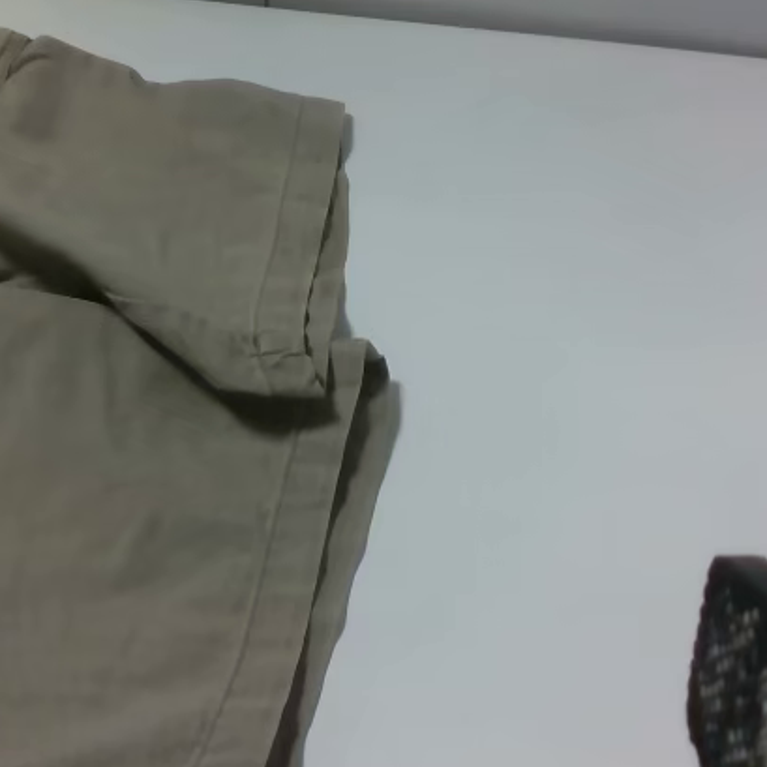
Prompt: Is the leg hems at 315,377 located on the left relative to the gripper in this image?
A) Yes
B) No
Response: B)

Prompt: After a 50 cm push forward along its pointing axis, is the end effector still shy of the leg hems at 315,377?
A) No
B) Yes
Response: A)

